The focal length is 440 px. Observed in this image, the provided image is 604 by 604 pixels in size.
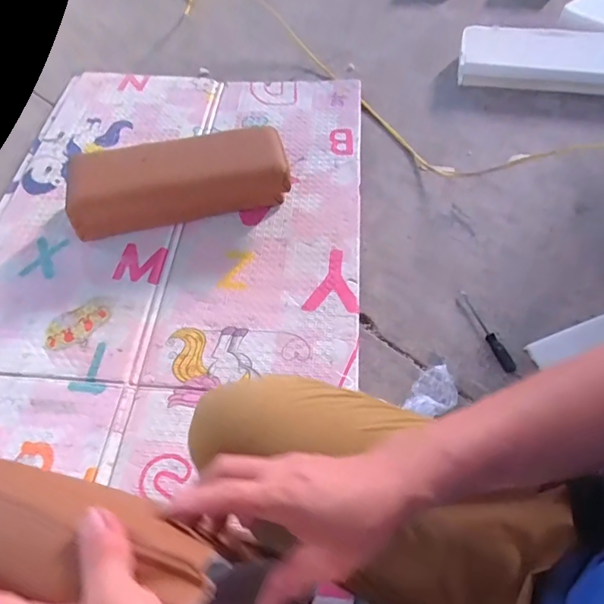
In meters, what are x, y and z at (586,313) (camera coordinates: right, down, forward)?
(0.519, 0.021, 0.810)

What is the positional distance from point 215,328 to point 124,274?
223 mm

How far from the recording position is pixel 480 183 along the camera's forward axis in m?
0.941

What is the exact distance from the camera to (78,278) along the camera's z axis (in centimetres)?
87.3

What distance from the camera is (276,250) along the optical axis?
2.951 feet

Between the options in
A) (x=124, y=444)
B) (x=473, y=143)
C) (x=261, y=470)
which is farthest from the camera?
(x=473, y=143)

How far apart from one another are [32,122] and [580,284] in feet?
4.317

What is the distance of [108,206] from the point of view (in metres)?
0.870

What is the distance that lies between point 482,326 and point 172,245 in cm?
62.1

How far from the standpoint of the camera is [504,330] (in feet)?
2.627

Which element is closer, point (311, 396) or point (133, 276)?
point (311, 396)

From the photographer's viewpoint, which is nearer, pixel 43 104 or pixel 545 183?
pixel 545 183

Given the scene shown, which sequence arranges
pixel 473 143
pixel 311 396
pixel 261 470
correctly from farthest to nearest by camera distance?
1. pixel 473 143
2. pixel 311 396
3. pixel 261 470

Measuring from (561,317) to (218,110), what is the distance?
0.919 metres

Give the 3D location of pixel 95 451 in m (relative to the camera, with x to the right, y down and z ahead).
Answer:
(-0.321, 0.231, 0.689)

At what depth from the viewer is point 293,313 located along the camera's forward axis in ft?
2.699

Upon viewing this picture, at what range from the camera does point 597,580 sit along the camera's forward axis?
10.55 inches

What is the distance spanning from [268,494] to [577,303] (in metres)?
0.774

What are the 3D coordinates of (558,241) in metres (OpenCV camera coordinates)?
(0.524, -0.123, 0.905)

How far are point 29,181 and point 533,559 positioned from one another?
1.132 metres

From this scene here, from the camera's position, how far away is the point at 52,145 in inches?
41.71

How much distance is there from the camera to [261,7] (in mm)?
1221

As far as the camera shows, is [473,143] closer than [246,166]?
No
